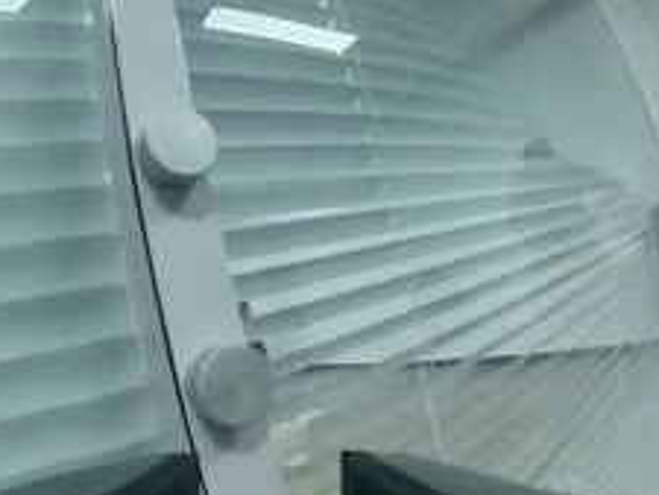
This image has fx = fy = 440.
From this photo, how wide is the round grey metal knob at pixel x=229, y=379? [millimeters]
30 mm
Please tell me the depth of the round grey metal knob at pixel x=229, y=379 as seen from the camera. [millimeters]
154 mm
